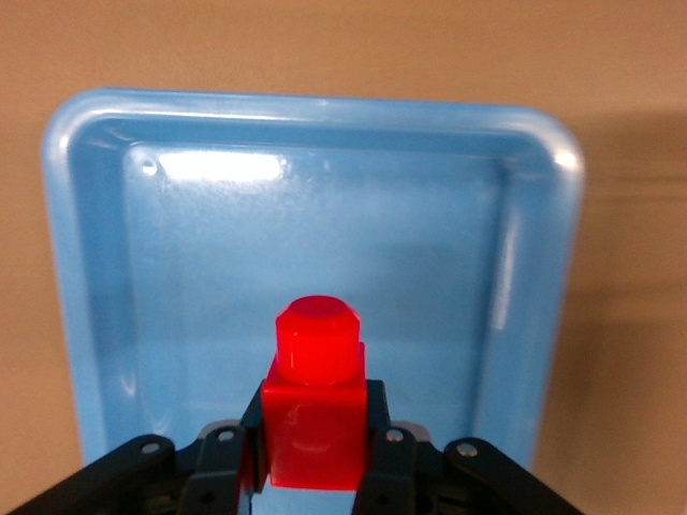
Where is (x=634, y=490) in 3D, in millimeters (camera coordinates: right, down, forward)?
(204, 162, 293)

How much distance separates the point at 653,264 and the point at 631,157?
67 mm

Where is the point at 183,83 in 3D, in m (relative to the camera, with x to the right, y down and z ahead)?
(-0.087, -0.095, 0.219)

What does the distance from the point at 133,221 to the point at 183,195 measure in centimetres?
3.3

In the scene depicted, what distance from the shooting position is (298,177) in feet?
0.758

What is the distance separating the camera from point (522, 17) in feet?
0.699

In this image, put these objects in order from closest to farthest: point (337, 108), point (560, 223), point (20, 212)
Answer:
point (337, 108) → point (560, 223) → point (20, 212)

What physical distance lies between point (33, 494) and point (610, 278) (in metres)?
0.407

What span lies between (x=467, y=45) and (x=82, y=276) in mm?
233

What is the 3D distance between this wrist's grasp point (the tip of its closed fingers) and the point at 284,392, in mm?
48

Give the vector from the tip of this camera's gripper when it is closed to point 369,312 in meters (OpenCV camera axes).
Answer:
(0.024, -0.031, 0.089)

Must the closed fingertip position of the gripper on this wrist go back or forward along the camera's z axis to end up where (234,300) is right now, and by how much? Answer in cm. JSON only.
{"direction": "forward", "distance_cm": 8.5}

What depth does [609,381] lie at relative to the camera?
0.883 feet

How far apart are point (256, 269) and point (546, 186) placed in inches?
6.52

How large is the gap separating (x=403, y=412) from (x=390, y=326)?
62 mm

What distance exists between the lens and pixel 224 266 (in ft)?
0.800

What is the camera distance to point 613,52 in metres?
0.218

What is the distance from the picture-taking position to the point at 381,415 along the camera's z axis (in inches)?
5.17

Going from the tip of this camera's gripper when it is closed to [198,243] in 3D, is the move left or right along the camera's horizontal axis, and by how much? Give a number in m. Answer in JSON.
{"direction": "left", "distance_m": 0.075}

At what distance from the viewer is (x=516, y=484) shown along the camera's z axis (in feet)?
0.313

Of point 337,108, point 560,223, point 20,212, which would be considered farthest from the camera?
point 20,212

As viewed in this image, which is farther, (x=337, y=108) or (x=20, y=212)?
(x=20, y=212)

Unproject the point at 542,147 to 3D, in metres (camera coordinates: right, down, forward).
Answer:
(0.097, -0.057, 0.204)

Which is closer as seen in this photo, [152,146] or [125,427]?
[152,146]

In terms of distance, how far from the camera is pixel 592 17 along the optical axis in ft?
0.701

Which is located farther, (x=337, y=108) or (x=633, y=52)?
(x=633, y=52)

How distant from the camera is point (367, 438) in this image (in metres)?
0.126
